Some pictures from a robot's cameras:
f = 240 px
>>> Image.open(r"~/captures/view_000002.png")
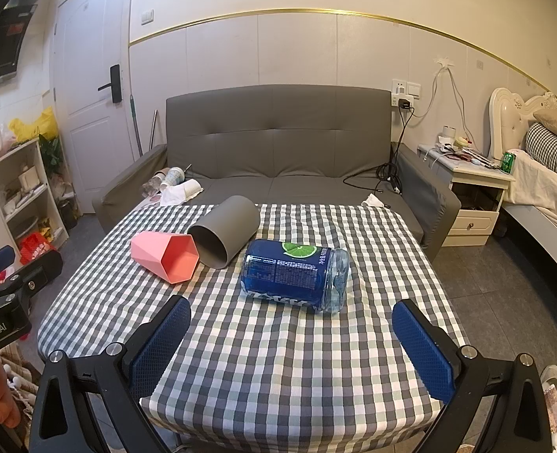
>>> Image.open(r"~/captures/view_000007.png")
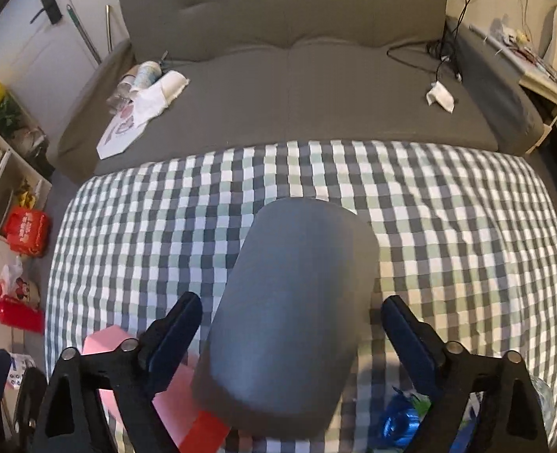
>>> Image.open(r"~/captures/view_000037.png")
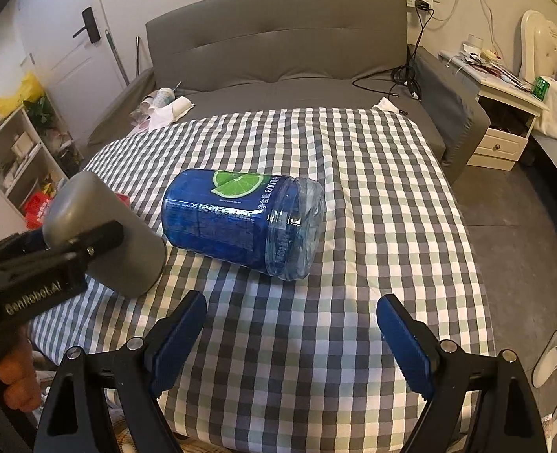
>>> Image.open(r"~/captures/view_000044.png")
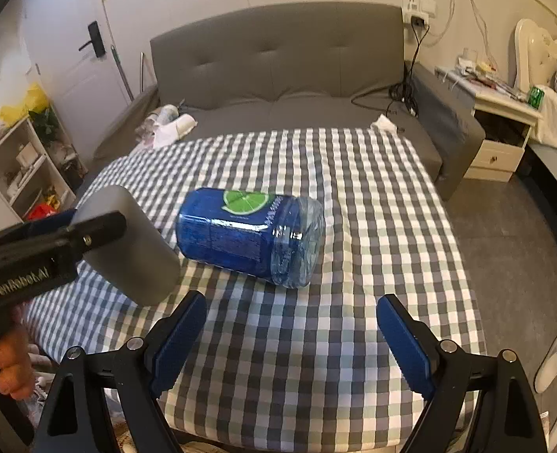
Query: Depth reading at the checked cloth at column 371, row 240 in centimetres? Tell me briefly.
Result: Close to 21.6 cm.
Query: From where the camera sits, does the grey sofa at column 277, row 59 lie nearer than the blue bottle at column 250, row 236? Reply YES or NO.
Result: NO
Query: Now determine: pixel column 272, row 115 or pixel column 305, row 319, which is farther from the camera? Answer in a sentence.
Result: Pixel column 272, row 115 is deeper.
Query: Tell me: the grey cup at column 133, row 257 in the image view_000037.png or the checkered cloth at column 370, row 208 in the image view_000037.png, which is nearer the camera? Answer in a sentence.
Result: It's the grey cup.
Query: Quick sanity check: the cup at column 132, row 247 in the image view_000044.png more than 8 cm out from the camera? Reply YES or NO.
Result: YES
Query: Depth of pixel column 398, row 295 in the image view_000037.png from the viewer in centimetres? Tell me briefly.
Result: Depth: 15.9 cm.
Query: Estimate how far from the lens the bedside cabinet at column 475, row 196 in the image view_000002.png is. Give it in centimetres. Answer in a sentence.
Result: I'd say 111.4 cm.
